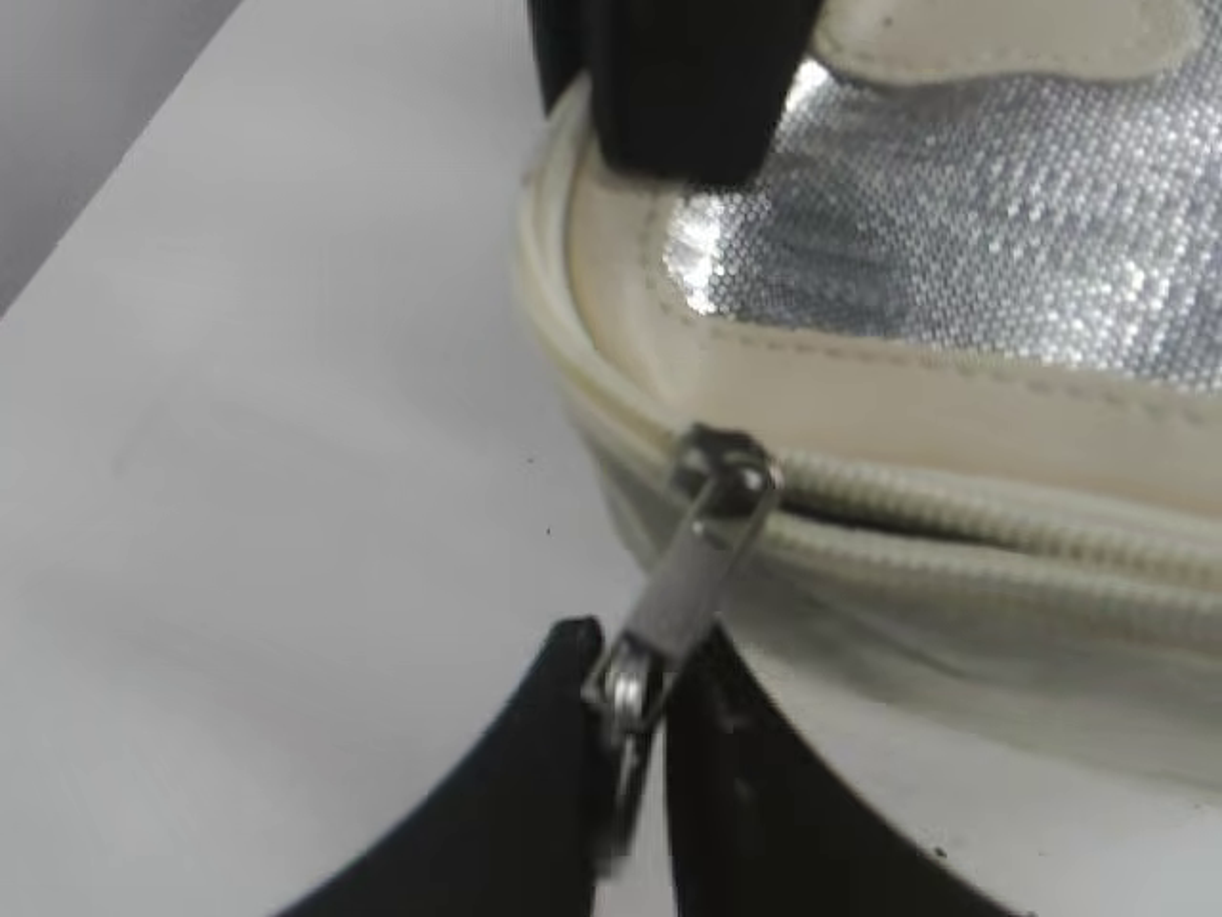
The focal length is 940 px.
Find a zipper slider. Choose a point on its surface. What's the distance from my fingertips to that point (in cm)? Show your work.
Where the fingertips would meet: at (632, 704), depth ≈ 12.0 cm
Zipper slider: at (728, 472), depth ≈ 9.0 cm
Ahead = object depth - fingertip depth = 9.0 - 12.0 = -3.0 cm
Right of the fingertips ≈ 0.9 cm
Down from the fingertips ≈ -3.1 cm
Distance = sqrt(ahead^2 + right^2 + down^2) = sqrt((-3.0)^2 + 0.9^2 + (-3.1)^2) = 4.4 cm
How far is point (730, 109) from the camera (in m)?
0.107
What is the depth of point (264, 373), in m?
0.302
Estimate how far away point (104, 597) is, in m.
0.281
